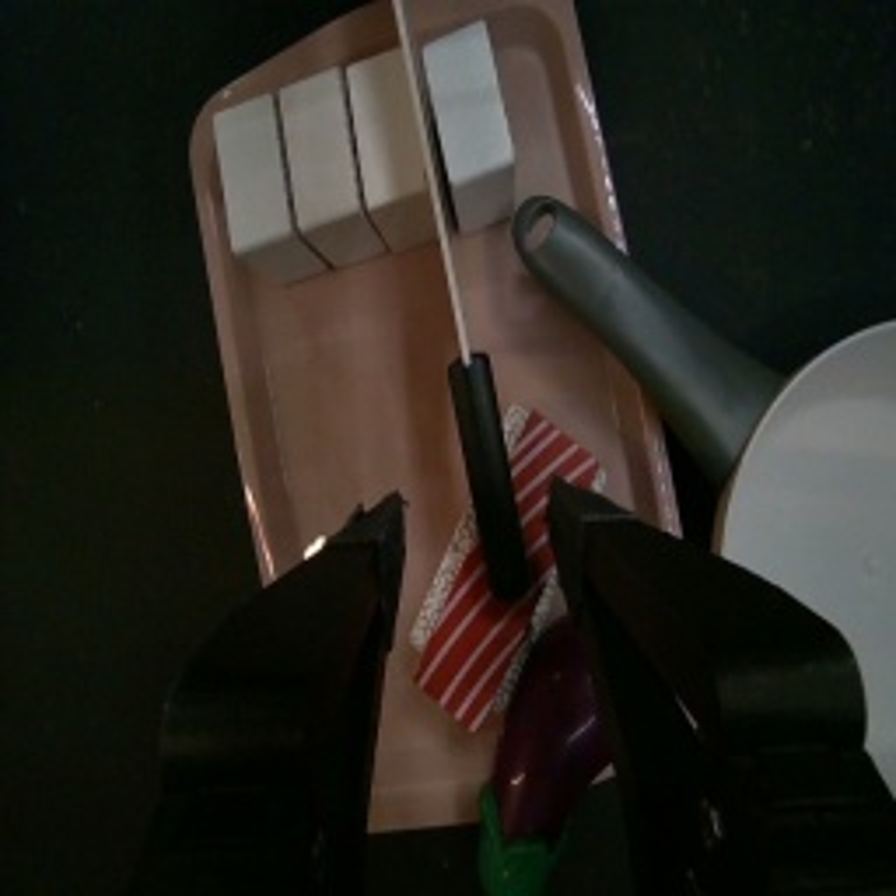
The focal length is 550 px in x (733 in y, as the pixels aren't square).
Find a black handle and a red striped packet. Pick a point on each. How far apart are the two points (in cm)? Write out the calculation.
Black handle: pixel (488, 439), depth ~ 15.1 cm
Red striped packet: pixel (449, 659), depth ~ 17.1 cm
Offset in the image plane ~ 5.2 cm
Depth offset = 17.1 - 15.1 = 2.0 cm
Straight-line distance = sqrt(offset in the image plane**2 + depth offset**2) = sqrt(5.2**2 + 2.0**2) = 5.6 cm
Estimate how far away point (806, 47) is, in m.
0.19
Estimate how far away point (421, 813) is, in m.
0.20
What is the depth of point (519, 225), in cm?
17.2
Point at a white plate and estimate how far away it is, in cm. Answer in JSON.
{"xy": [824, 439], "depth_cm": 17.5}
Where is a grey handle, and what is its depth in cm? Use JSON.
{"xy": [649, 334], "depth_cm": 16.8}
